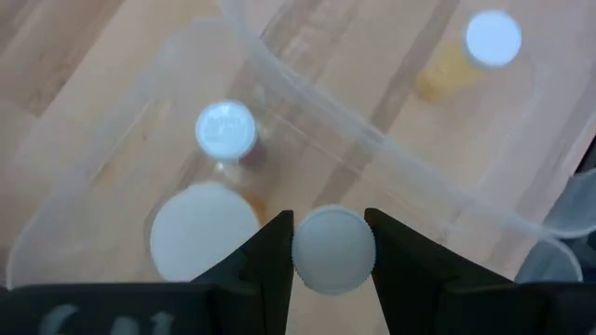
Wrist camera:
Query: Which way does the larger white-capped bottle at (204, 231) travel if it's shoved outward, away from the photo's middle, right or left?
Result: Left.
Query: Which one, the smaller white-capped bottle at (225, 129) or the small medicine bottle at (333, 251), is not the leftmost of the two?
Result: The small medicine bottle.
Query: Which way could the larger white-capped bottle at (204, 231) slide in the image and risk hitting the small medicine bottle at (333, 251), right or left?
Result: Right.
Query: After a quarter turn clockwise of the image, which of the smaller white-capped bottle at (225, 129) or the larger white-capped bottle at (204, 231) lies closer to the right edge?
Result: The smaller white-capped bottle.
